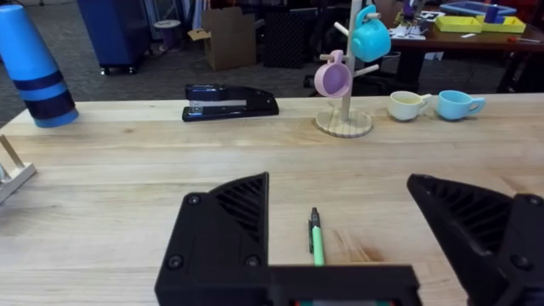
Query: Tell which is farther away: point 543,141 or point 99,58.
Options: point 99,58 | point 543,141
Result: point 99,58
Query: Tell me how far into the scene point 201,26 sits, measured from the camera.
Options: 3.63 m | 5.55 m | 1.56 m | 2.38 m
Result: 3.63 m
Query: how far is it point 543,141 to point 99,58
Options: 11.06 m | 6.22 m | 3.49 m
Result: 3.49 m
Query: Which is the more faraway one, point 427,107 or point 165,80?
Options: point 165,80 | point 427,107
Result: point 165,80
Query: point 129,157 vs point 137,82, which is further away
Options: point 137,82 | point 129,157
Result: point 137,82
Query: How long would a straight line from point 165,80 to point 129,157 be?
Options: 5.77 m | 2.79 m
Result: 2.79 m
Query: How far off is point 137,82 from point 201,26?
Options: 1.11 m | 8.18 m | 4.20 m | 2.16 m
Result: 1.11 m
